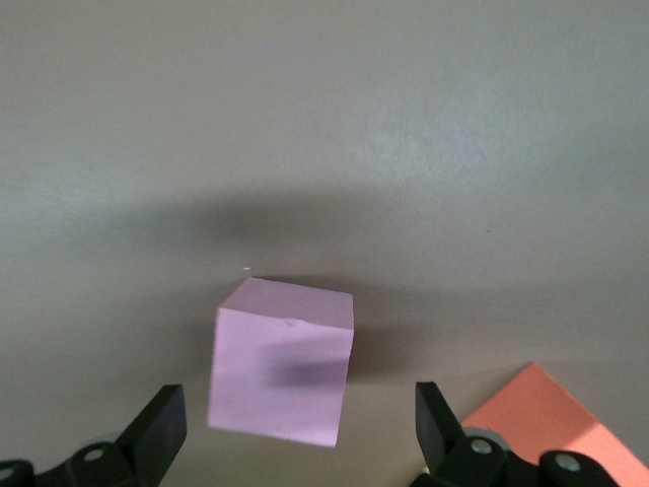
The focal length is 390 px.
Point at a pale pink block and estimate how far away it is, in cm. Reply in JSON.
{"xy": [285, 335], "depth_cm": 17.6}
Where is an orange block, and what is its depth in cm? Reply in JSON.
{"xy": [532, 411], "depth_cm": 20.3}
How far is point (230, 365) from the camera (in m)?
0.179
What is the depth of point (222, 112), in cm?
21.7
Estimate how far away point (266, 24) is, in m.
0.209
